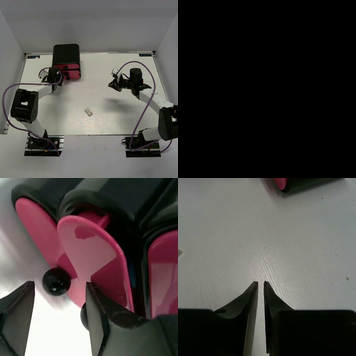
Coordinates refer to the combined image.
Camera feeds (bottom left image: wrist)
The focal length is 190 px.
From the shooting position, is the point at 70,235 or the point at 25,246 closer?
the point at 70,235

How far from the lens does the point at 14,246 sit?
179 millimetres

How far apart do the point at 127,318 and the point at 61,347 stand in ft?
0.90

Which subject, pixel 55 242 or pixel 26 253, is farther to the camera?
pixel 26 253

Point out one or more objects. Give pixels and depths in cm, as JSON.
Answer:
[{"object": "small black knob", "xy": [56, 280], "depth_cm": 18.3}]

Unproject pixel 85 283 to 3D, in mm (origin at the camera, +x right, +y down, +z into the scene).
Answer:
(-3, 13, 153)

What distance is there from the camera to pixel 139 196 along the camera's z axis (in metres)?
0.10

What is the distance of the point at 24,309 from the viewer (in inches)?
4.37

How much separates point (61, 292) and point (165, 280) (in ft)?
0.36

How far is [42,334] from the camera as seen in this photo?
0.26 m

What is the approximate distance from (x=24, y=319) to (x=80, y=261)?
0.177ft

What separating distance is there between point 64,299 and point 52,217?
172 mm

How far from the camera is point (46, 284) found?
185 mm

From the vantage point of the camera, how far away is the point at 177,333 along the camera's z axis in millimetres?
35

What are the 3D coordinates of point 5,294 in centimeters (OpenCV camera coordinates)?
(-8.9, 3.0, 18.9)

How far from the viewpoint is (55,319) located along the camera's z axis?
0.28 metres

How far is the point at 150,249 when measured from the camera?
0.310 ft

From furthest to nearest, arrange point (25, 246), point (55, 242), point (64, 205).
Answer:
1. point (25, 246)
2. point (55, 242)
3. point (64, 205)
